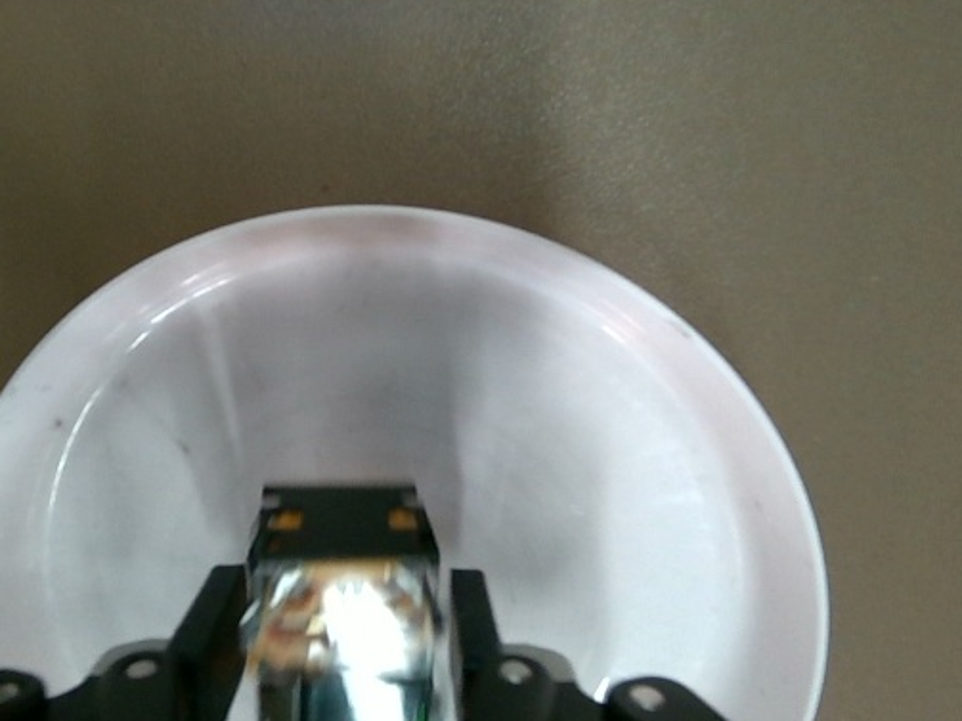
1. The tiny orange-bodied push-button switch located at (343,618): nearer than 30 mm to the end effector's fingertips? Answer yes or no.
no
